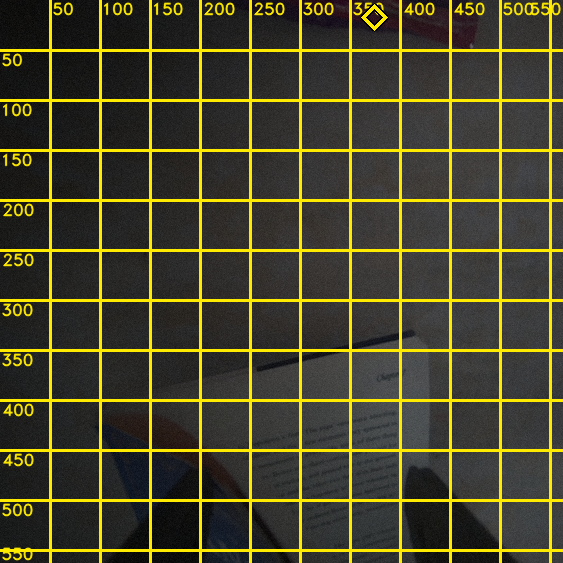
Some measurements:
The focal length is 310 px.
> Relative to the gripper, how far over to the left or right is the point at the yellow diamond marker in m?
right: 0.04m
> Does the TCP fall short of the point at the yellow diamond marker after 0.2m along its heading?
no
